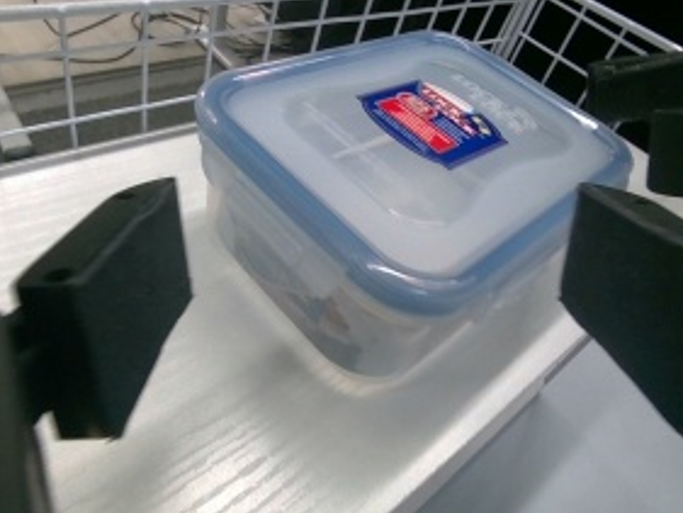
What's the camera's distance to the box? In cm, please. Round it.
Answer:
14
How far should the jaws open to grab the box? In cm, please. Round it.
Answer:
10
